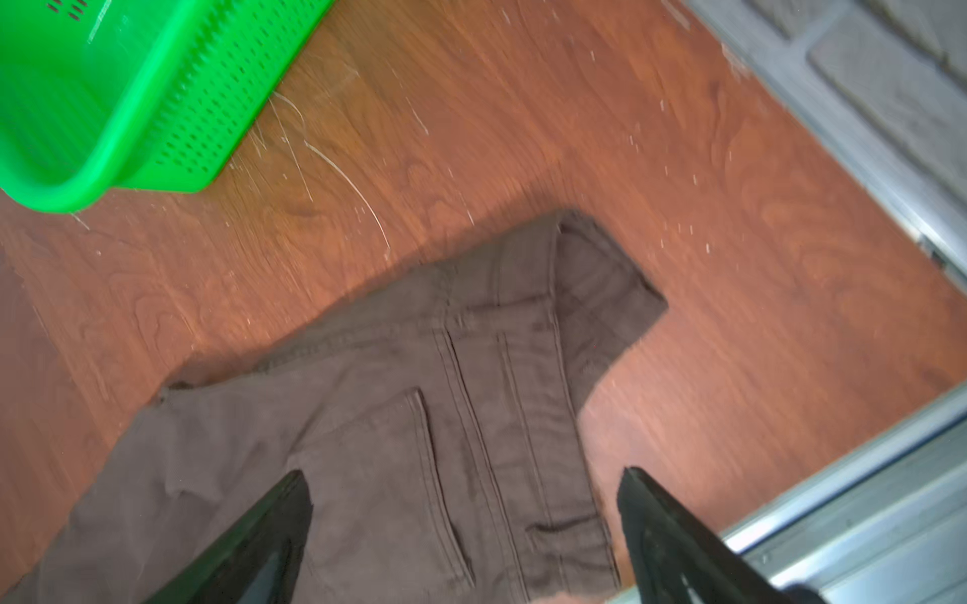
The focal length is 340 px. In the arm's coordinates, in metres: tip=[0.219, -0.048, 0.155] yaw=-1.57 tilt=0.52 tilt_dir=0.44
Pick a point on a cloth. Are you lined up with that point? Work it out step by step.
Cloth: at (421, 399)
Spot straight below the gripper: (511, 371)
Offset right in the image ~ -0.067 m
Offset up in the image ~ -0.022 m
Image right, in the arm's axes = (cos(yaw), sin(yaw)) = (cos(-1.57), sin(-1.57)) = (0.001, -1.000)
Image up, in the arm's axes = (-sin(yaw), cos(yaw)) = (1.000, 0.001)
Move = offset right * image right + offset up * image up = -0.067 * (0.001, -1.000) + (-0.022) * (1.000, 0.001) = (-0.022, 0.067) m
Goal = tip + move = (0.219, -0.048) + (-0.022, 0.067) = (0.197, 0.019) m
Distance to move = sqrt((-0.022)**2 + 0.067**2) = 0.071 m
Lined up (within 0.02 m)? 0.071 >= 0.02, so no
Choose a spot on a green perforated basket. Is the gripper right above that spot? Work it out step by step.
Green perforated basket: at (136, 84)
Spot straight below the gripper: (511, 371)
Offset right in the image ~ -0.201 m
Offset up in the image ~ 0.163 m
Image right, in the arm's axes = (cos(yaw), sin(yaw)) = (cos(-1.57), sin(-1.57)) = (0.001, -1.000)
Image up, in the arm's axes = (-sin(yaw), cos(yaw)) = (1.000, 0.001)
Move = offset right * image right + offset up * image up = -0.201 * (0.001, -1.000) + 0.163 * (1.000, 0.001) = (0.163, 0.201) m
Goal = tip + move = (0.219, -0.048) + (0.163, 0.201) = (0.382, 0.153) m
Distance to move = sqrt(0.163**2 + 0.201**2) = 0.259 m
Lined up (within 0.02 m)? 0.259 >= 0.02, so no
